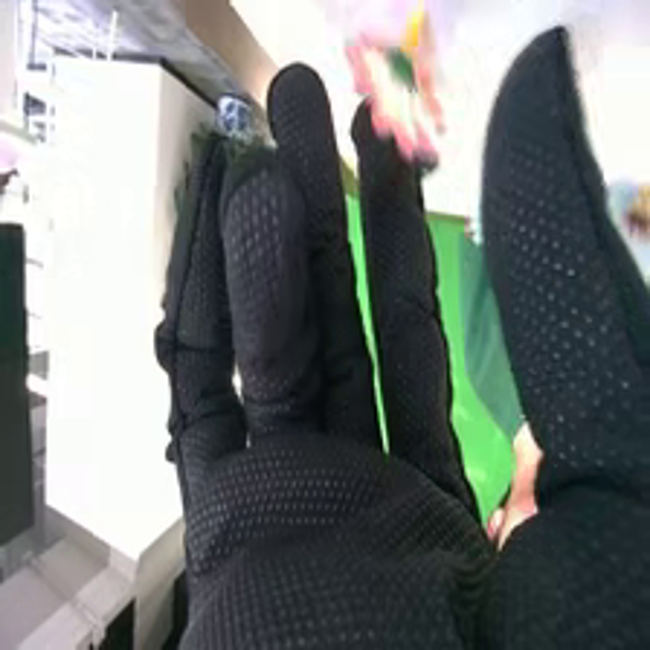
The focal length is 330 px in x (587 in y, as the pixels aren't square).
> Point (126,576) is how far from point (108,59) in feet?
7 feet.
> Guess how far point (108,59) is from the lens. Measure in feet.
7 feet.
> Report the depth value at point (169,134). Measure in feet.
7 feet.
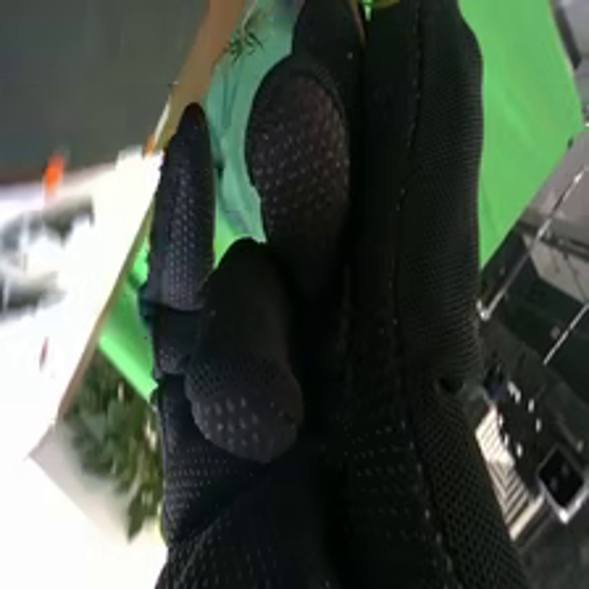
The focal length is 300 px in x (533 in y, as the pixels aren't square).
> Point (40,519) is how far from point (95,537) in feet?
1 foot.
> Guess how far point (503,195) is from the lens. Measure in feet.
4 feet.
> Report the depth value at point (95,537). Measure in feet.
7 feet.
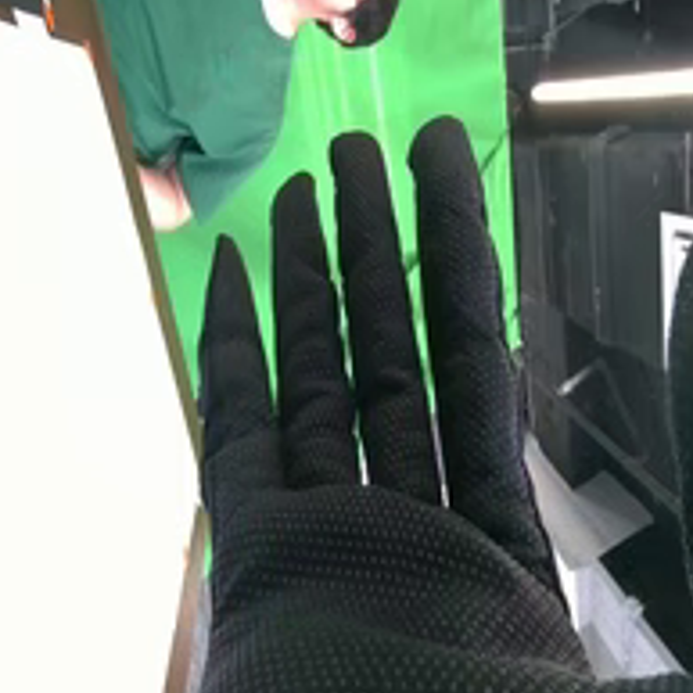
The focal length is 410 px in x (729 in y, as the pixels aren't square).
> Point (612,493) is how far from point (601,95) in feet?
6 feet.
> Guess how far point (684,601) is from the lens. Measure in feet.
8 feet.
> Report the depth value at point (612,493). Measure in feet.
10 feet.
